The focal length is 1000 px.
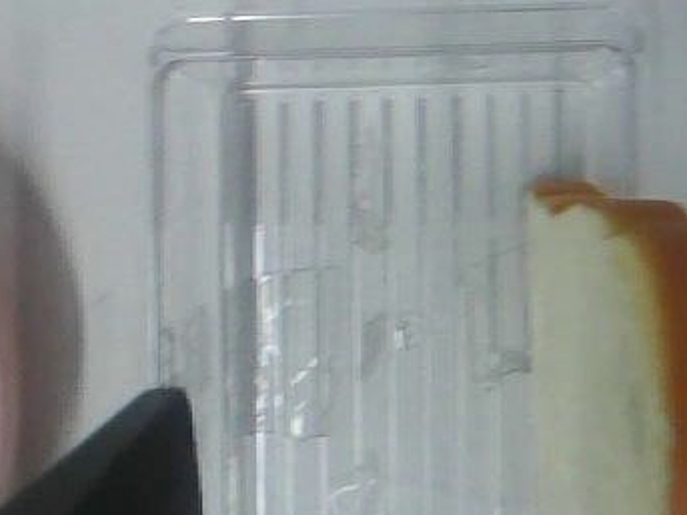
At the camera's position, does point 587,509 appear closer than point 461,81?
Yes

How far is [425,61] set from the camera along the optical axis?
31.2 centimetres

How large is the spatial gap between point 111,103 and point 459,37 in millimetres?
112

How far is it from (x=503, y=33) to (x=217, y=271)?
11.8 centimetres

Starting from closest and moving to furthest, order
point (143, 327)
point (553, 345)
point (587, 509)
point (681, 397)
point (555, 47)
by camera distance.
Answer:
point (681, 397) → point (587, 509) → point (553, 345) → point (555, 47) → point (143, 327)

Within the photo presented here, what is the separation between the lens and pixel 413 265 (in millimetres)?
320

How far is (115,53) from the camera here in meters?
0.322

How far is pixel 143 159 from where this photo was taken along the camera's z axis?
32.5 cm

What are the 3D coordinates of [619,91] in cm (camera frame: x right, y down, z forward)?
(8.7, -5.3, 30.8)

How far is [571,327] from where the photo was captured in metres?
0.253

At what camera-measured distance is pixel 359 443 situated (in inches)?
12.88

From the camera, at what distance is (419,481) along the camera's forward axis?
0.326 meters

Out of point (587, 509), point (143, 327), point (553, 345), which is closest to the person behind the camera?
point (587, 509)

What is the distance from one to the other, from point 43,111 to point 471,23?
138 millimetres

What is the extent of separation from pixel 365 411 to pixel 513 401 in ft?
0.156

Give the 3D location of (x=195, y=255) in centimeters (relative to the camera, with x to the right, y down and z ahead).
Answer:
(-4.7, -0.1, 32.7)

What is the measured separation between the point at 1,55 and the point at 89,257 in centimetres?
6.9

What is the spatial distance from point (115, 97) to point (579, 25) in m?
0.148

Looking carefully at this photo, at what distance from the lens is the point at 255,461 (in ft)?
1.085

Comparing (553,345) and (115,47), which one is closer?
(553,345)

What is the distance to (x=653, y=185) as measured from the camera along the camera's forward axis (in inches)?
12.20

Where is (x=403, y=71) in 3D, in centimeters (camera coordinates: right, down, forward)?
(1.9, -5.9, 31.3)

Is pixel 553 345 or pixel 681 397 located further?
pixel 553 345
